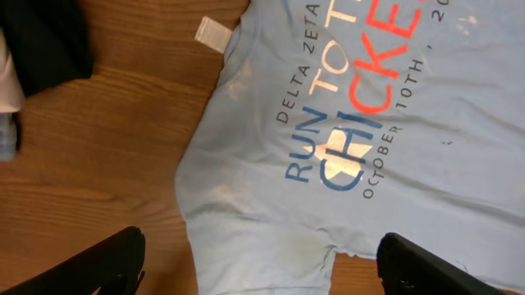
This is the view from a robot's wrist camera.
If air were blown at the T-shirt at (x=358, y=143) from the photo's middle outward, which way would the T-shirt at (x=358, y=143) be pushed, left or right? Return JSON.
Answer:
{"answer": "right"}
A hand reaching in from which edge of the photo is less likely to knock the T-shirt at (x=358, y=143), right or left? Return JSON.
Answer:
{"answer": "left"}
